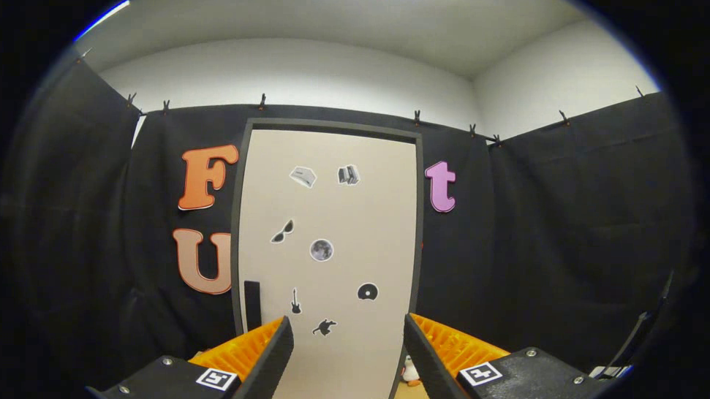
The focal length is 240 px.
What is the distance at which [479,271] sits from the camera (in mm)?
1182

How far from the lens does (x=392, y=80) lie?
5.292 ft

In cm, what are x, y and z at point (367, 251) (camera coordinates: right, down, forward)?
(2.5, 12.0, 47.1)

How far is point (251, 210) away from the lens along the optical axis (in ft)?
1.445

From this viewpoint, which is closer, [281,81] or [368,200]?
[368,200]

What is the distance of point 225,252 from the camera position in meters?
0.885

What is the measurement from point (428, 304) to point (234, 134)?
4.530ft

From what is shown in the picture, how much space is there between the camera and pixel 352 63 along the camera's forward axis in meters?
1.561

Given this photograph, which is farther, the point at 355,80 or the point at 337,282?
the point at 355,80

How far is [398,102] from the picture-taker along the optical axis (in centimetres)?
156.0

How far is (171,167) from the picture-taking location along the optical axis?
90.9 cm

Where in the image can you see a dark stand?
(634, 342)

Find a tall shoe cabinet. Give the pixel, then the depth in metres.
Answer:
(330, 188), 0.478 metres

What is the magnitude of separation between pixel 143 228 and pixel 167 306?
0.441 m

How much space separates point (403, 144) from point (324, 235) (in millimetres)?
291

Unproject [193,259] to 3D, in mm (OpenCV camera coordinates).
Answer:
(-701, 280, 838)

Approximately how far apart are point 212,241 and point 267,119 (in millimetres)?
700

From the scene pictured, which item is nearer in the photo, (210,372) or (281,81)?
(210,372)

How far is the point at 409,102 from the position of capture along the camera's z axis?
1589mm

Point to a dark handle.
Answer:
(251, 304)
